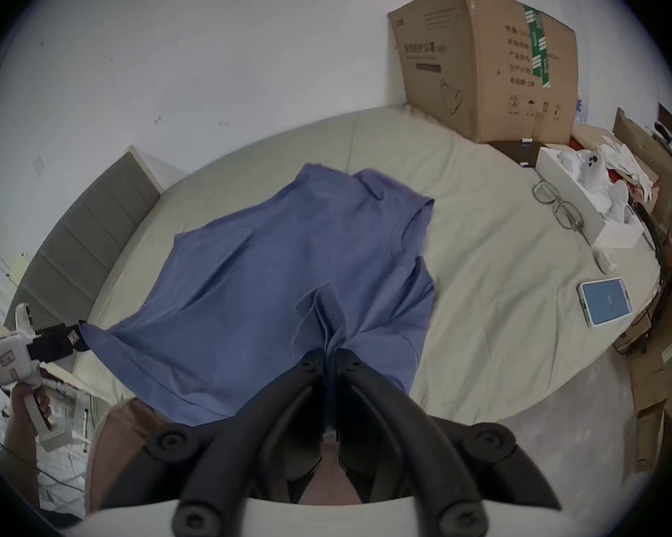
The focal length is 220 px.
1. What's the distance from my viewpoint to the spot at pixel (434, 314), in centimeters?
It's 25.9 cm away.
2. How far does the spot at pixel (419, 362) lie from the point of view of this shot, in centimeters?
It's about 22.8 cm away.
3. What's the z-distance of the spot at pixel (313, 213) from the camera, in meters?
Its depth is about 0.402 m.
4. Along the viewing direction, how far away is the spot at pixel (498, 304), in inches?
It's 9.5 in away.
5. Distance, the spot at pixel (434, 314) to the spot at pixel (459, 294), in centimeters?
4.9 cm or so.
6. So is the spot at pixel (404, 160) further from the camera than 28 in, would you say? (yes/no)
no
